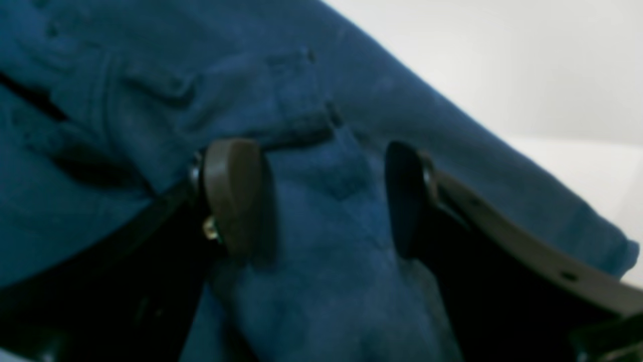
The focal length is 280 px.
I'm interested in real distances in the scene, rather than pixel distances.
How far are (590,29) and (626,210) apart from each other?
0.108 meters

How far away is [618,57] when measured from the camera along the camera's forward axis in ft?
0.501

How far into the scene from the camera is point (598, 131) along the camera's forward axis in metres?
0.155

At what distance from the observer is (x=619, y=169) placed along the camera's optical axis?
0.523 feet

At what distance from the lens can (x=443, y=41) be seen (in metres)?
0.142

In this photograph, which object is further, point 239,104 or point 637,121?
point 637,121

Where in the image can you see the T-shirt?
(326, 75)

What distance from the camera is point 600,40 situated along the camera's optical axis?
0.494 feet

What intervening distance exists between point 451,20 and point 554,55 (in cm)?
6.2

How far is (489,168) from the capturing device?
135mm

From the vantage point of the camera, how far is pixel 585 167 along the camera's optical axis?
156mm

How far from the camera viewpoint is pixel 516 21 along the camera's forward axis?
14.5cm

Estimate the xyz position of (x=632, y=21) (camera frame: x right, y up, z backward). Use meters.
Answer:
(0.177, 0.091, -0.152)

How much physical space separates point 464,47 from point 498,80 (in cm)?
2.5

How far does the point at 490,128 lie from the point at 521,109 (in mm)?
26

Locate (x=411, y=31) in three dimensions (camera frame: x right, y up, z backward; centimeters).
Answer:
(4.5, 7.6, -14.0)

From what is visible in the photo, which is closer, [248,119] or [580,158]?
[248,119]
